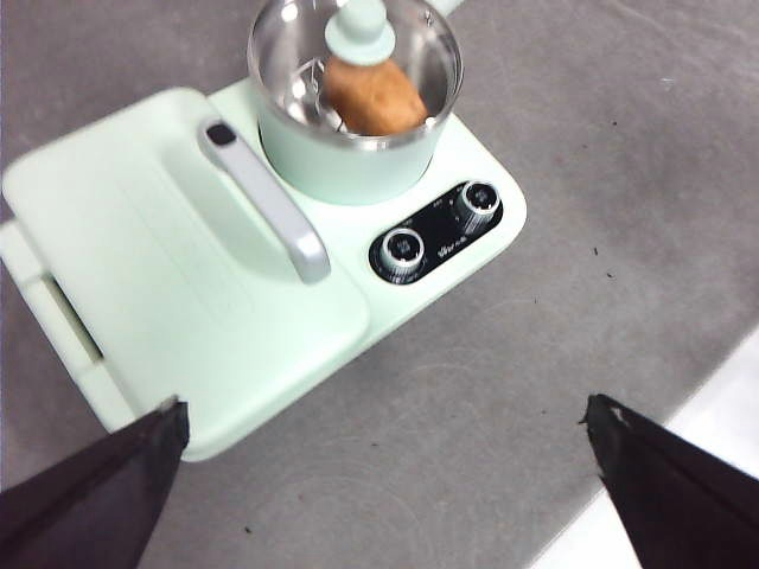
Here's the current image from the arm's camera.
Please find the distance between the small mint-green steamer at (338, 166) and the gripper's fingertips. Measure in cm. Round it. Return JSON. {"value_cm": 29}
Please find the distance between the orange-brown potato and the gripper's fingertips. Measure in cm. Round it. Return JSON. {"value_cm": 32}
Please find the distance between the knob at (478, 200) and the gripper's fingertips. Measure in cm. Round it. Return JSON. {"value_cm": 35}
